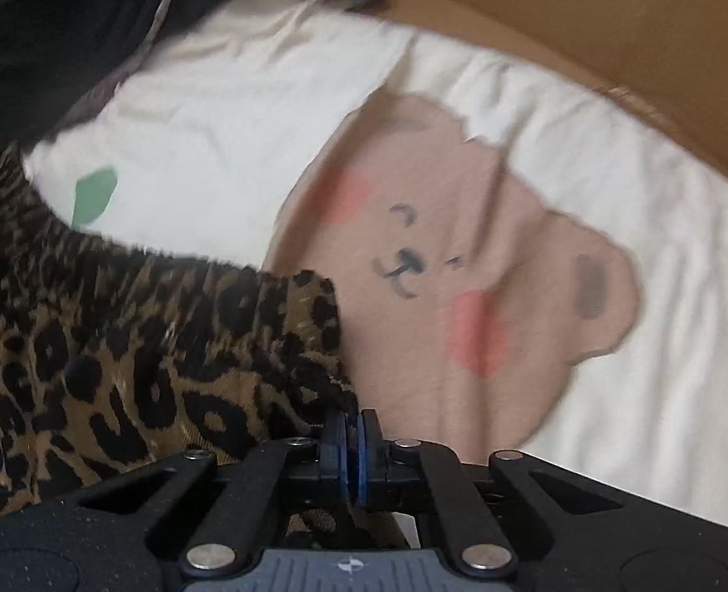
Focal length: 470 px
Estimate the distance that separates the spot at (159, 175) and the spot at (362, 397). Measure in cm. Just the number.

19.4

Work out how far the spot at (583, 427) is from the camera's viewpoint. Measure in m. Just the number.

0.178

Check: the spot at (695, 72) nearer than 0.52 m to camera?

Yes.

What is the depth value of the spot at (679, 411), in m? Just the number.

0.178

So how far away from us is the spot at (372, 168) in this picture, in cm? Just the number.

26.3

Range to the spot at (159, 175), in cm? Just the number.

27.1

